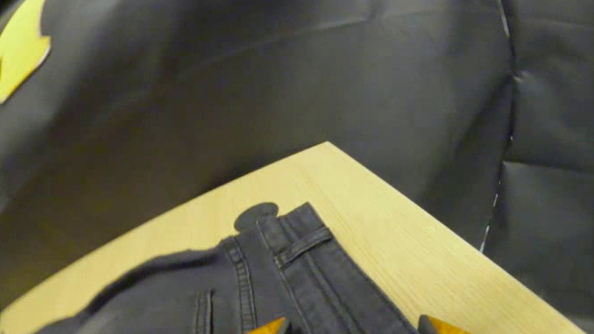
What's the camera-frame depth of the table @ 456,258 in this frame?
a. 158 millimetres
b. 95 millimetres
a.
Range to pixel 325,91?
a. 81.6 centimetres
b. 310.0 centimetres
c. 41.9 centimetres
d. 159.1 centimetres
c.
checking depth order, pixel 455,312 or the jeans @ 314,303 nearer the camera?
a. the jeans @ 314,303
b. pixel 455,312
b.
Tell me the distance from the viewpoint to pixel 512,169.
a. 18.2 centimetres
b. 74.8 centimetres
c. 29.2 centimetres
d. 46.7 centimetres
d.
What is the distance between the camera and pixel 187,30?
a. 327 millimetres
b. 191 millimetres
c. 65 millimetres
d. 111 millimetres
a.
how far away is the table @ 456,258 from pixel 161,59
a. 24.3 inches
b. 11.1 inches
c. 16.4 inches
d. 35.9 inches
c.
